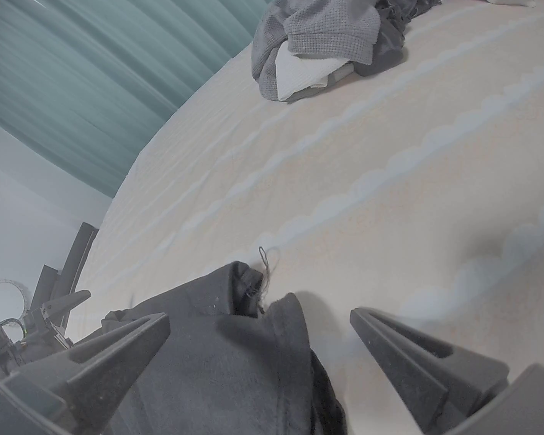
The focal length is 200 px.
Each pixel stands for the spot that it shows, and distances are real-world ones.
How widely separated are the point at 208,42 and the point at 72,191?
2200mm

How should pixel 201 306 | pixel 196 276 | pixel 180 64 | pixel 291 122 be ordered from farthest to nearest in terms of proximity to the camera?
1. pixel 180 64
2. pixel 291 122
3. pixel 196 276
4. pixel 201 306

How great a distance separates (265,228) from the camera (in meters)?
0.152

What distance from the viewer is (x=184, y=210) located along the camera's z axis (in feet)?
0.846

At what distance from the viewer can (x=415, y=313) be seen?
0.073 meters

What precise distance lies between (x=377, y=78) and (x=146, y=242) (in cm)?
39.3

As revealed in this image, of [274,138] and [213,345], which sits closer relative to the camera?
[213,345]

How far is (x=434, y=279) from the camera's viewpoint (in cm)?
7.5

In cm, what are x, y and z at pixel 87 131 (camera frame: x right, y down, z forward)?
(-171.2, -81.7, 129.7)

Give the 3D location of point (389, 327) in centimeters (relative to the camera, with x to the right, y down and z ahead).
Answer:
(4.8, 4.4, 6.9)

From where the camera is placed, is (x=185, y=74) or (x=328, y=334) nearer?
(x=328, y=334)

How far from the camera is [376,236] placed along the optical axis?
0.101m

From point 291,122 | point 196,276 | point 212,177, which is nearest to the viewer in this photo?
point 196,276

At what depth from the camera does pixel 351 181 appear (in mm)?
126

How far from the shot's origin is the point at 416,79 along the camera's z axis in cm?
12.7

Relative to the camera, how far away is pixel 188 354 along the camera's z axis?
0.115 m

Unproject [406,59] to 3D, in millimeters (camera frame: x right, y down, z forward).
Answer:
(136, -153, 142)

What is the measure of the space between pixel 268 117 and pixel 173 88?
1.473 m

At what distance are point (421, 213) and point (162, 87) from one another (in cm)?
170.8

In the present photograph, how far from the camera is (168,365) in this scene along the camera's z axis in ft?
0.393

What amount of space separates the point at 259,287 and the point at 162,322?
6.4cm

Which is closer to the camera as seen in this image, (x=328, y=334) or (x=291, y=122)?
(x=328, y=334)

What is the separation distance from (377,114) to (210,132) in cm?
31.0
